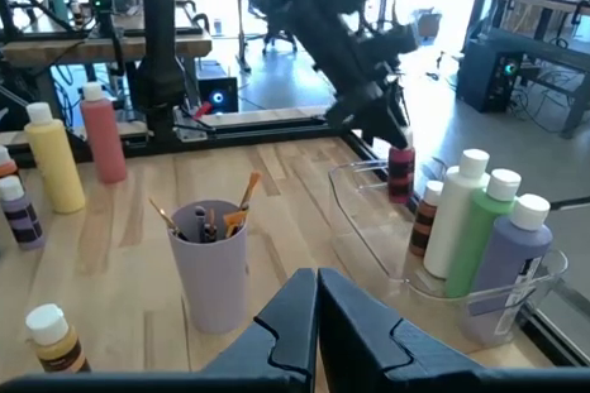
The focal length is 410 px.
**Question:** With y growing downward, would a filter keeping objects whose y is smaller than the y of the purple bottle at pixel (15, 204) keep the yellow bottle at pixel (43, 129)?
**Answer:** Yes

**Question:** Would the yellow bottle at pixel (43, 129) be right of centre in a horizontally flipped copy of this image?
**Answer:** Yes

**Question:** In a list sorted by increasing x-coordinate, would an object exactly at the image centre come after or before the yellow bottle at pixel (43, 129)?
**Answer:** After

